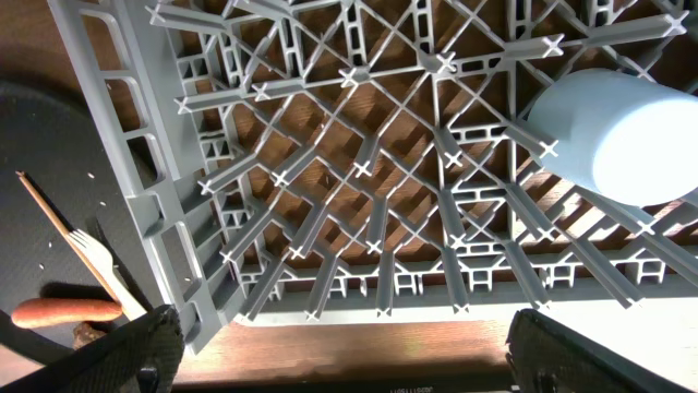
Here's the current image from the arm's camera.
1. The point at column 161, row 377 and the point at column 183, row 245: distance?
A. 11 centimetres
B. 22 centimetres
B
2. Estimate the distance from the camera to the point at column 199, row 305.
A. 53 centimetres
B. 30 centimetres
B
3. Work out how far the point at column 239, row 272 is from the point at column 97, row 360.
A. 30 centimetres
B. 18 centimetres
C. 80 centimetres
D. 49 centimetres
A
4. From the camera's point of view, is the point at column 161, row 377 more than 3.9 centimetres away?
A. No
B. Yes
B
